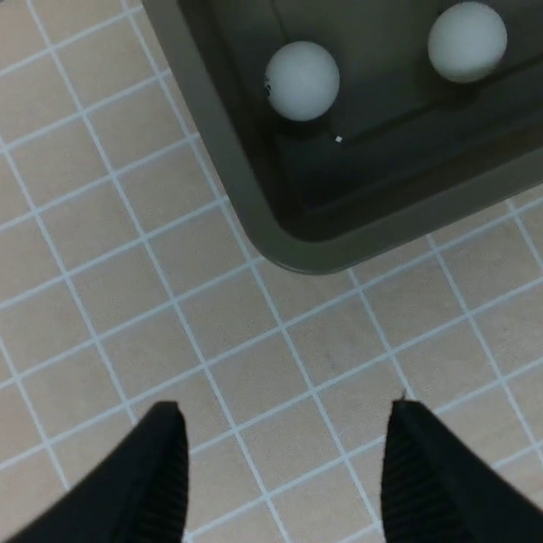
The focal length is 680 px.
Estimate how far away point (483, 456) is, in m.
0.373
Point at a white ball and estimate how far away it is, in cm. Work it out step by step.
Location: (302, 81)
Endpoints: (302, 41), (302, 121)
Size in pixels = 121 − 41 = 80 px
Actual size ≈ 4.0 cm
Depth = focal length × actual size / size in pixels = 680 × 4.0 / 80 = 34.0 cm
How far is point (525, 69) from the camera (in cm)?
38.7
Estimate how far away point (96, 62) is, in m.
0.388
